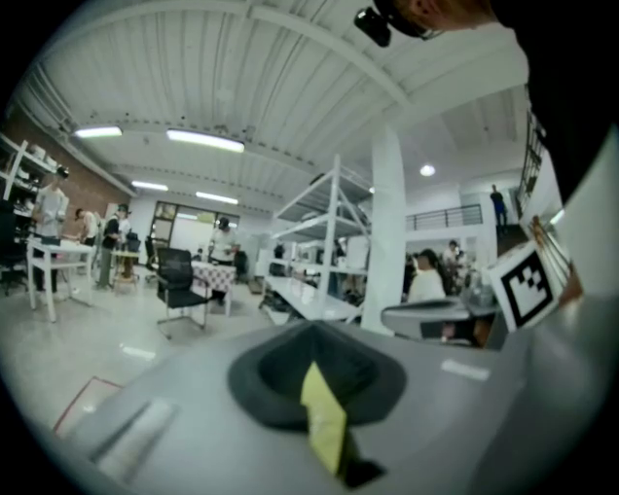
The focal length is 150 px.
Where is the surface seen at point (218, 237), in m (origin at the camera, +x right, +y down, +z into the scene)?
(-1.693, -0.183, 2.483)

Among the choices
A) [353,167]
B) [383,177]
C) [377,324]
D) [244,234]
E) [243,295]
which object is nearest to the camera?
[377,324]

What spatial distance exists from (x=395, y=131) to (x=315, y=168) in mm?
1591

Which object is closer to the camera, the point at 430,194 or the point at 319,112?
the point at 319,112

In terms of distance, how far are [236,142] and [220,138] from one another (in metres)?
0.222

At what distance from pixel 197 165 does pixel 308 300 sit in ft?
12.338

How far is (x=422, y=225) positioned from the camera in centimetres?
561.2

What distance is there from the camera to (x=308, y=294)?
6.046 feet

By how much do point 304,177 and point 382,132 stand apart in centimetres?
208.1

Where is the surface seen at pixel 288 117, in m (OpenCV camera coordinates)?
(-0.282, -1.740, 1.569)

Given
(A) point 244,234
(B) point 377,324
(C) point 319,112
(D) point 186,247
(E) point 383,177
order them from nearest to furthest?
(B) point 377,324 → (E) point 383,177 → (C) point 319,112 → (D) point 186,247 → (A) point 244,234

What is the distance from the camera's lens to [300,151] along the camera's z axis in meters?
2.248

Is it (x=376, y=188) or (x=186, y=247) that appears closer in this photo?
(x=376, y=188)

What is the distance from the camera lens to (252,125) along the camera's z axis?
1.714 meters

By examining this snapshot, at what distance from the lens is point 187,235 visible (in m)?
3.805

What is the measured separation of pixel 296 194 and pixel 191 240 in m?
3.531

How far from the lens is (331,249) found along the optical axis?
42.04 inches

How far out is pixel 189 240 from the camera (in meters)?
3.824

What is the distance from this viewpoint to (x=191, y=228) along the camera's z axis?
3.864 meters

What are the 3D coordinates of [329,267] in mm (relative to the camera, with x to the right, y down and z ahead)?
(146, 150, 1058)

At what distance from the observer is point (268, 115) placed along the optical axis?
5.034 feet

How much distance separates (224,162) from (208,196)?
59.88 inches

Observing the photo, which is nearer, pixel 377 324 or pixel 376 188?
pixel 377 324
